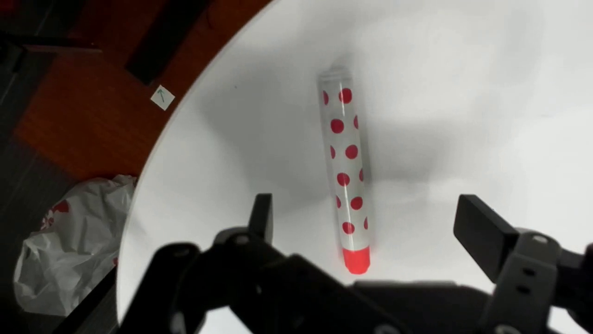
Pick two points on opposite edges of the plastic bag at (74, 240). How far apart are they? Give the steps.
Actual span ~ 23.1 cm
Endpoints: (46, 213), (108, 272)
Apparent span = sqrt((108 - 46)**2 + (272 - 213)**2) = 86 px
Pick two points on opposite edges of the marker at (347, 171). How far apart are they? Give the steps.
Actual span ~ 2.1 cm
Endpoints: (329, 173), (363, 170)
Apparent span = sqrt((363 - 329)**2 + (173 - 170)**2) = 34 px
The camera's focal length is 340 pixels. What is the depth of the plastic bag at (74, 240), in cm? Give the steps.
Depth = focal length * actual span / apparent span = 340 * 23.1 / 86 = 91.3 cm
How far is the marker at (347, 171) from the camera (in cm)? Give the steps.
Depth = focal length * actual span / apparent span = 340 * 2.1 / 34 = 21.0 cm
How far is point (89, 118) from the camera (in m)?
0.991
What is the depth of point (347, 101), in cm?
19.3
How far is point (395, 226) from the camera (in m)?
0.220
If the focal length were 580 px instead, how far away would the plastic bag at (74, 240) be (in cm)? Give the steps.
Depth = focal length * actual span / apparent span = 580 * 23.1 / 86 = 155.8 cm
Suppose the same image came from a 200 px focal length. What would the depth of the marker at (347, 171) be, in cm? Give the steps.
Depth = focal length * actual span / apparent span = 200 * 2.1 / 34 = 12.4 cm
